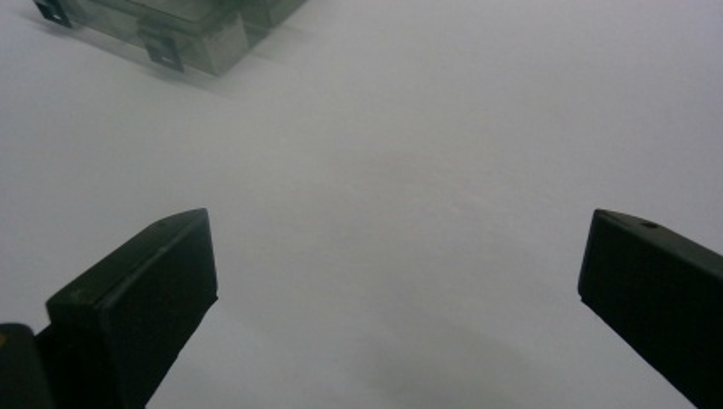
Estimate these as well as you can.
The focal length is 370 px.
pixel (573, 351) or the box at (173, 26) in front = pixel (573, 351)
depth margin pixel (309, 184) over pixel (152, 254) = 141 mm
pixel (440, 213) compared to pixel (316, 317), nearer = pixel (316, 317)
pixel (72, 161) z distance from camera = 220 mm
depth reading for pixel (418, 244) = 187 mm
